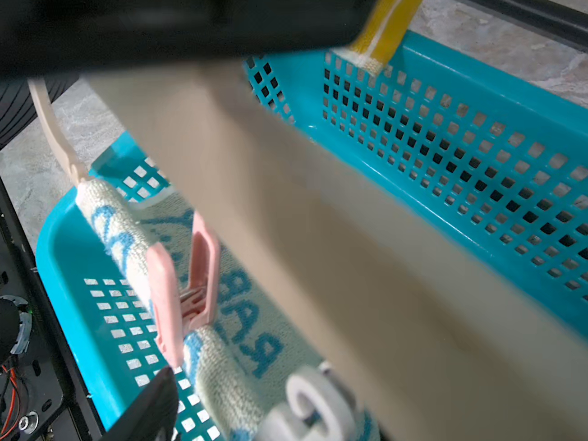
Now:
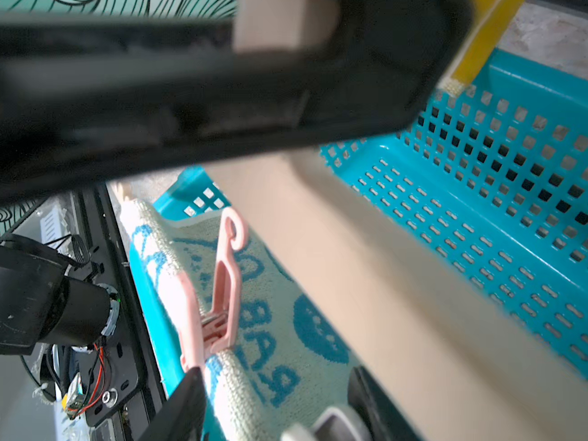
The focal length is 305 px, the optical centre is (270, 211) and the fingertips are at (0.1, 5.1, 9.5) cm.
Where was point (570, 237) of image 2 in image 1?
[471, 203]
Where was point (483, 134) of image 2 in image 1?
[400, 112]
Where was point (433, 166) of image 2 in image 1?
[357, 144]
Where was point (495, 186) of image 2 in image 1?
[411, 161]
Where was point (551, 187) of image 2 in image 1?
[456, 160]
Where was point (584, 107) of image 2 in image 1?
[480, 86]
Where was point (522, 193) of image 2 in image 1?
[433, 166]
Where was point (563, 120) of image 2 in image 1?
[464, 98]
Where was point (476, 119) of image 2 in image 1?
[393, 98]
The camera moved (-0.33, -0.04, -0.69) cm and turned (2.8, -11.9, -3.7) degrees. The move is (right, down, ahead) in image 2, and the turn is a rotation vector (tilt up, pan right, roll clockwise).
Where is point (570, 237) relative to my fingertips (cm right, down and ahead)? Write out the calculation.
Same point in image 1: (471, 203)
Lens distortion: small
Without the rotation = (471, 203) rotated by (-2.8, 11.9, 3.7) degrees = (578, 236)
Disparity in x = 578 - 570 = 8 px, too small to triangulate
Depth by eye: about 19.1 cm
Right of the camera = (x - centre x) * depth / focal length = (570 - 270) * 19.1 / 305 = 18.8 cm
Down from the camera = (y - centre y) * depth / focal length = (237 - 211) * 19.1 / 305 = 1.6 cm
From the fingertips = (right, down, depth) - fingertips = (18.8, 1.6, 19.1) - (0.1, 5.1, 9.5) = (18.7, -3.5, 9.6) cm
Between the fingers? no
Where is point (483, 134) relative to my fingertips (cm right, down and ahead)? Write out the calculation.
Same point in image 1: (400, 112)
Lens distortion: small
Without the rotation = (400, 112) rotated by (-2.8, 11.9, 3.7) degrees = (487, 129)
Disparity in y = 129 - 134 = -5 px, too small to triangulate
Depth by eye: about 20.5 cm
Right of the camera: about 14.3 cm
Down from the camera: about -4.8 cm
From the fingertips = (right, down, depth) - fingertips = (14.3, -4.8, 20.5) - (0.1, 5.1, 9.5) = (14.2, -9.9, 11.0) cm
Between the fingers? no
